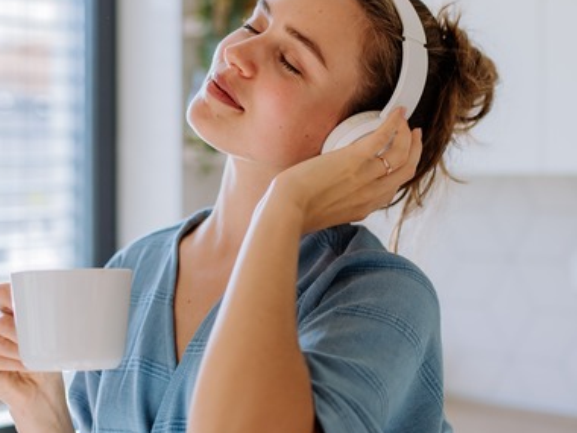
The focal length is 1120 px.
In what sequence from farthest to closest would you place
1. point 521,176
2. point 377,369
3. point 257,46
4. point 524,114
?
1. point 521,176
2. point 524,114
3. point 257,46
4. point 377,369

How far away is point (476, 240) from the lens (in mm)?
2680

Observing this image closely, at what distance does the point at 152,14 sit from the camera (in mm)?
2946

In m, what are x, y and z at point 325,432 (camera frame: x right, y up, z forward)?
(0.03, -0.16, 0.83)

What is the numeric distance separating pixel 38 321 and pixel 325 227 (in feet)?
0.87

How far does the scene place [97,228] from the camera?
3000 millimetres

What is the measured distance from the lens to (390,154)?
1.03 m

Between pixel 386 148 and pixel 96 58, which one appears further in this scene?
pixel 96 58

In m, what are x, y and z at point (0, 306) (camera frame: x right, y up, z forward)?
(-0.29, -0.09, 1.10)

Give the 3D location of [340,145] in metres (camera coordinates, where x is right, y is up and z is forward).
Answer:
(0.05, 0.07, 1.08)

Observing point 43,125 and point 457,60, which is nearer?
point 457,60

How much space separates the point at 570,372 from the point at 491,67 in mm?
1441

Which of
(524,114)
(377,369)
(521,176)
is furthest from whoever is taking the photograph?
(521,176)

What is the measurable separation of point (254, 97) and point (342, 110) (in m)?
0.10

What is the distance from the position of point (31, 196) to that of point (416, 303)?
6.61ft

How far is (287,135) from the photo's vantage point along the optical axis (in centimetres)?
112

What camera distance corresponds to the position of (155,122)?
295 centimetres

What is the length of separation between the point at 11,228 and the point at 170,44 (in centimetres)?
62

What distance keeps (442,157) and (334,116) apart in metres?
0.16

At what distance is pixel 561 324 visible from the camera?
2.55 metres

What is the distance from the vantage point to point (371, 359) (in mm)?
906

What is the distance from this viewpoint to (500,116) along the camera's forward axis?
2.22m

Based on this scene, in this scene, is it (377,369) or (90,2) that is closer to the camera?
(377,369)
